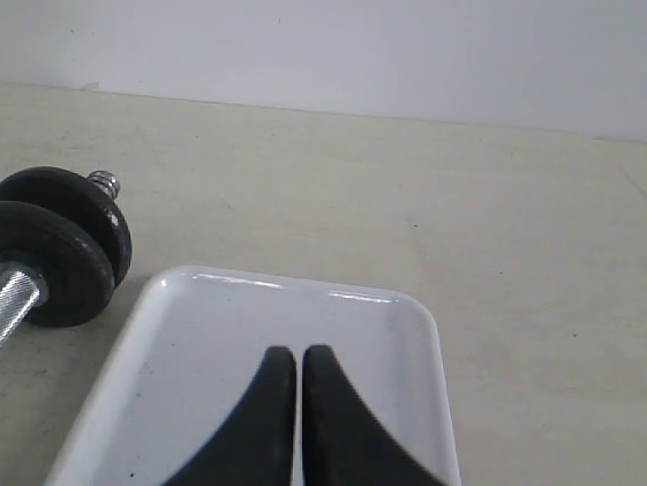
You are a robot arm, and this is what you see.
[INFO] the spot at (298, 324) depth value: 37.9 cm.
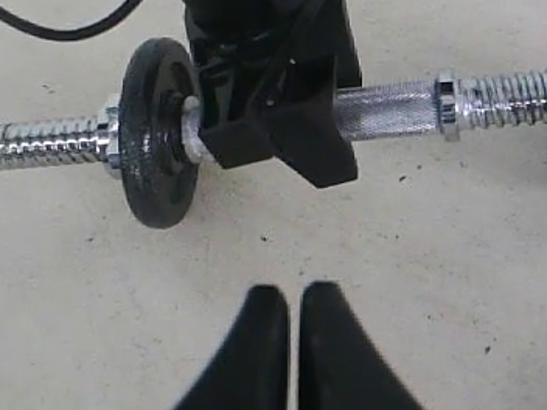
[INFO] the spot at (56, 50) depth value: 52.2 cm.
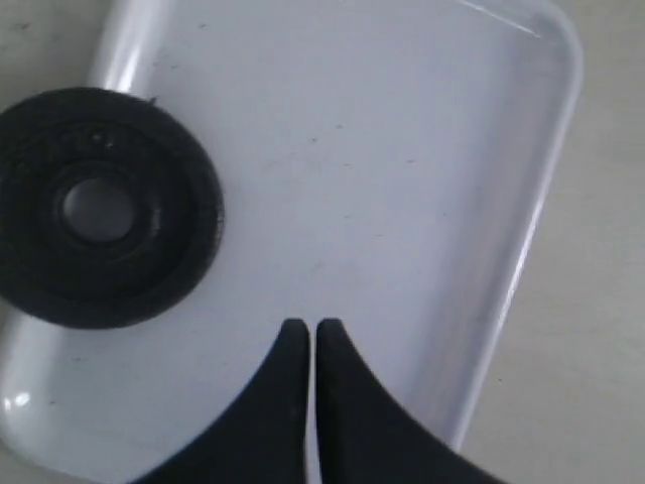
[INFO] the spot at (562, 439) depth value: 25.2 cm.
